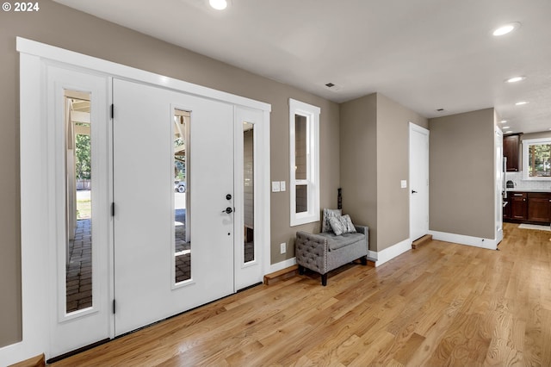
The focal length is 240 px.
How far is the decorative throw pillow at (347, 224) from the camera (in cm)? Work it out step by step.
Endpoints: (344, 214), (350, 233)
True span ~ 29.5 cm
Span in the image = sqrt((350 - 344)**2 + (233 - 214)**2) = 20 px
Depth = focal length * true span / span in the image = 240 * 29.5 / 20 = 354.0 cm
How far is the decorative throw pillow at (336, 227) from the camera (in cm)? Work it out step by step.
Endpoints: (332, 216), (339, 235)
True span ~ 29.8 cm
Span in the image = sqrt((339 - 332)**2 + (235 - 216)**2) = 20 px
Depth = focal length * true span / span in the image = 240 * 29.8 / 20 = 357.6 cm
